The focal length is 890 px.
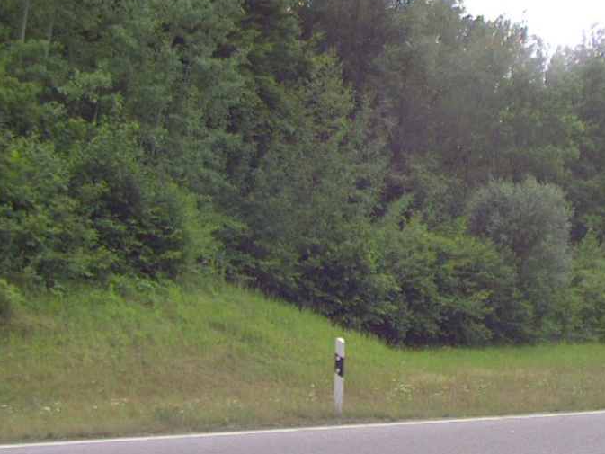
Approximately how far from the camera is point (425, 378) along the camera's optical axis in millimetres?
17089

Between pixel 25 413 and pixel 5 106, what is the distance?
8596 mm

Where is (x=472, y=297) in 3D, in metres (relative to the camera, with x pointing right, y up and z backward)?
(5.95, -2.36, -30.84)

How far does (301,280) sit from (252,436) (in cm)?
1766

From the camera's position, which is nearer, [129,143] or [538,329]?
[129,143]

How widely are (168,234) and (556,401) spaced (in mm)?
9558

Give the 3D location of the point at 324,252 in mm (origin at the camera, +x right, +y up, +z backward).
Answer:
(683, -753, -26510)

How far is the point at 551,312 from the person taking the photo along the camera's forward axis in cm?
3630

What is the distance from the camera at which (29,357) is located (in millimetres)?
13895

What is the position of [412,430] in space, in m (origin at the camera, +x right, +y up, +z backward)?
(1.25, -2.22, -9.93)

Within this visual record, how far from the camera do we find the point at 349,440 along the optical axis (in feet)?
29.8

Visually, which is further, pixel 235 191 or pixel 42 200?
pixel 235 191

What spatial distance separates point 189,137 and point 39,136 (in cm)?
518

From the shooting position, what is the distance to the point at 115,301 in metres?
16.4

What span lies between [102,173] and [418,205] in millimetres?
17765

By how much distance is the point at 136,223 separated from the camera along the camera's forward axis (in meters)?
18.6

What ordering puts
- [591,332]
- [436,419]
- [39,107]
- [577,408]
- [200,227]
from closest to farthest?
[436,419] → [577,408] → [39,107] → [200,227] → [591,332]

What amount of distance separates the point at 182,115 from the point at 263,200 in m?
5.89

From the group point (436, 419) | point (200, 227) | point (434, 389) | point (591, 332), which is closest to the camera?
point (436, 419)

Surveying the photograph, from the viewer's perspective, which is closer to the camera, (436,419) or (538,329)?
(436,419)

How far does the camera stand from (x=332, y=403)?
38.3 feet

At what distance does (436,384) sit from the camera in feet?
53.6

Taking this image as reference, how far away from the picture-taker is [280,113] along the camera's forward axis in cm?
2929
